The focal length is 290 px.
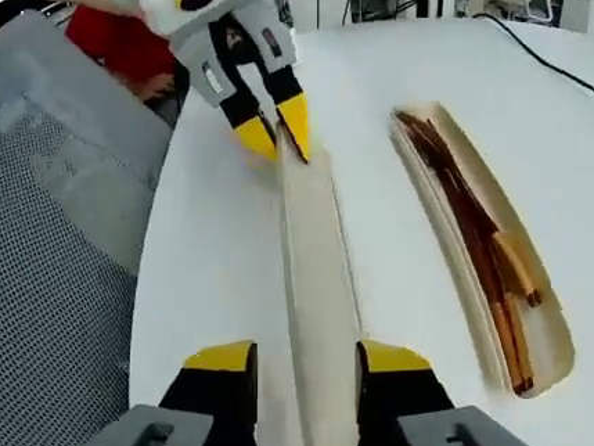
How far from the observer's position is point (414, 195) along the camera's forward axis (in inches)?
8.07

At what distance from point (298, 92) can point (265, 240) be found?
10.7 centimetres

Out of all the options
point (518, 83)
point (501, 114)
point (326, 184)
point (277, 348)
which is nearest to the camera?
point (277, 348)

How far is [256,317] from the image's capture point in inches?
6.96

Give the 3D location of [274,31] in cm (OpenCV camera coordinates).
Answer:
(-1.5, -12.9, 16.6)

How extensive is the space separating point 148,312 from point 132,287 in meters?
0.051

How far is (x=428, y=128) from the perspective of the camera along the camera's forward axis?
0.212 meters

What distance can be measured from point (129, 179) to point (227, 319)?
18.5 cm

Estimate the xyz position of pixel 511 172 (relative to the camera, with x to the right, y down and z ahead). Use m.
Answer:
(0.182, -0.042, 0.198)

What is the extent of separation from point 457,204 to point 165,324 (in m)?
0.219

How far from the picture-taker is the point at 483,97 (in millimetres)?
259

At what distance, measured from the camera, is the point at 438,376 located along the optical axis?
0.134 meters

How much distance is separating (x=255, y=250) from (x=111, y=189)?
6.27 inches

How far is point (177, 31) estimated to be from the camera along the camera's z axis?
0.483 feet

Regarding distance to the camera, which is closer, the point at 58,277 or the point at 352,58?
the point at 58,277

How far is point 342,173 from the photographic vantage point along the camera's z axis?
23.1 centimetres

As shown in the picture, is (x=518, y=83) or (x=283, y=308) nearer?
(x=283, y=308)

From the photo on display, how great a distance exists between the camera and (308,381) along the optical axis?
0.350ft

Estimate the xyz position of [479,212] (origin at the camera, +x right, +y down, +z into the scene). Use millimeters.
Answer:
(121, -6, 168)

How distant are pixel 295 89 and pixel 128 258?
0.666 ft

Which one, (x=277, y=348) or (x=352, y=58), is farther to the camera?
(x=352, y=58)

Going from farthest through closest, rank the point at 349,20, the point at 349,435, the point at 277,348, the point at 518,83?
the point at 349,20, the point at 518,83, the point at 277,348, the point at 349,435

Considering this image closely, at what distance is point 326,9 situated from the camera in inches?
62.00
